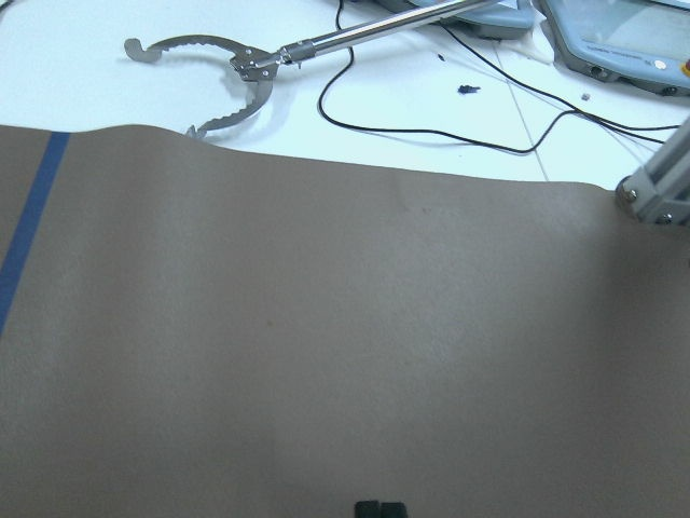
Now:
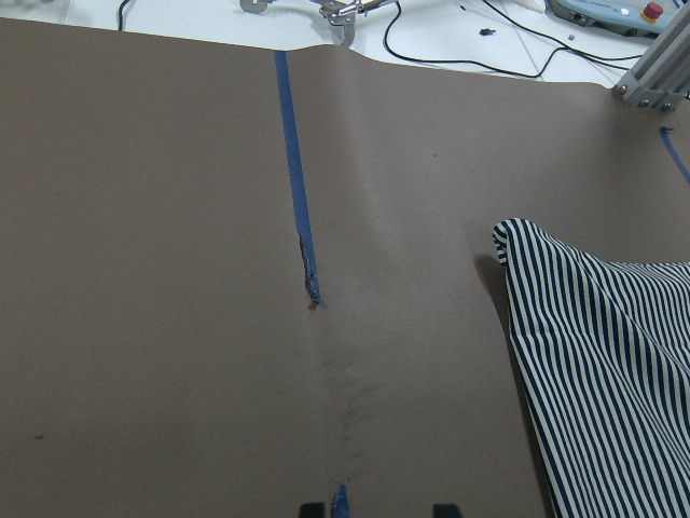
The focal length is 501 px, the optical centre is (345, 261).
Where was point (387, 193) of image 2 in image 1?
[146, 408]
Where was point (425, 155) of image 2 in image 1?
[252, 323]
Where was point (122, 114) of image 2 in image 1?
out of view
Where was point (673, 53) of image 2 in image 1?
out of view
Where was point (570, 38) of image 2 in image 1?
[584, 98]
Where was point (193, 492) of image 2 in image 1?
out of view
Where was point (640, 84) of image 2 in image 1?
[658, 192]
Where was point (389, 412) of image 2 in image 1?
out of view
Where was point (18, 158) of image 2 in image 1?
out of view
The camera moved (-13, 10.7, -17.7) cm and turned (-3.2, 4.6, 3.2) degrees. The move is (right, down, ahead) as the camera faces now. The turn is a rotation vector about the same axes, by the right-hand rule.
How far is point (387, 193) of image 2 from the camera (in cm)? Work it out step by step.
Same point in image 1: (146, 408)
Lens distortion: small
Corrected for the turn = (146, 408) rotated by (3.2, -4.6, -3.2) degrees = (109, 395)
Shift in x = 109 - 387 = -278 px
Pixels from centre = 109 - 345 = -236 px
Depth = (focal length * move right - pixels from centre * move ahead) / shift = (501 * (-13) - (-236) * (-17.7)) / (-278) = (-6513 - 4177.2) / (-278) = -10690.2 / (-278) = 38.5 cm
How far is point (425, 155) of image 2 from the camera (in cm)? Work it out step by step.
Same point in image 1: (252, 323)
Lens distortion: small
Corrected for the turn = (252, 323) rotated by (3.2, -4.6, -3.2) degrees = (213, 302)
Shift in x = 213 - 425 = -212 px
Pixels from centre = 213 - 345 = -132 px
Depth = (focal length * move right - pixels from centre * move ahead) / shift = (501 * (-13) - (-132) * (-17.7)) / (-212) = (-6513 - 2336.4) / (-212) = -8849.4 / (-212) = 41.7 cm
